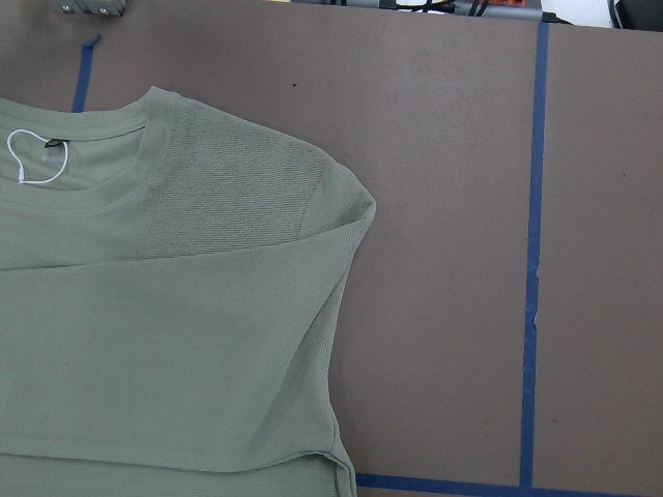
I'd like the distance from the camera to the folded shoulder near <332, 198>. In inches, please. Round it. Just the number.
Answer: 16
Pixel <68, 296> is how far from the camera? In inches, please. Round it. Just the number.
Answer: 15
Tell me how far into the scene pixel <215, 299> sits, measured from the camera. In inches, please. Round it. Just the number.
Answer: 15
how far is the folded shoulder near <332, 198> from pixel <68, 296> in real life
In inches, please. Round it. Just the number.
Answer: 9
